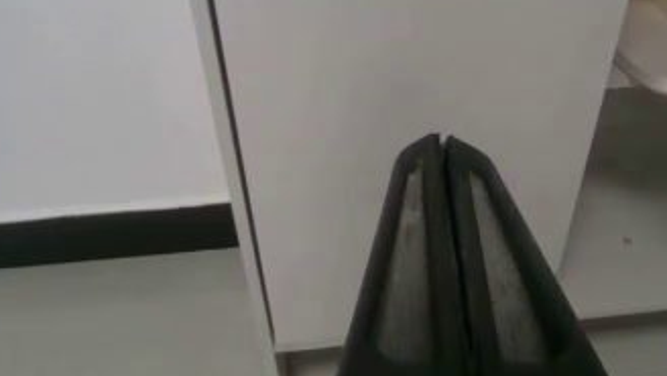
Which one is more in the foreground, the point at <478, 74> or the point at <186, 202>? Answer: The point at <478, 74>.
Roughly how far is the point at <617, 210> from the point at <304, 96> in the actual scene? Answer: 44.1 centimetres.
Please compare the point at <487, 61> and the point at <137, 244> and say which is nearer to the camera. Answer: The point at <487, 61>.
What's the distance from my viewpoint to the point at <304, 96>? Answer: 39.6 centimetres.
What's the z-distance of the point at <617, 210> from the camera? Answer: 69.0 centimetres.
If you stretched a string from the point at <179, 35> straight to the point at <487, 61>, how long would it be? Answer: 37.6 centimetres.
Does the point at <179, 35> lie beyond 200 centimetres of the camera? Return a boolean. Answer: False
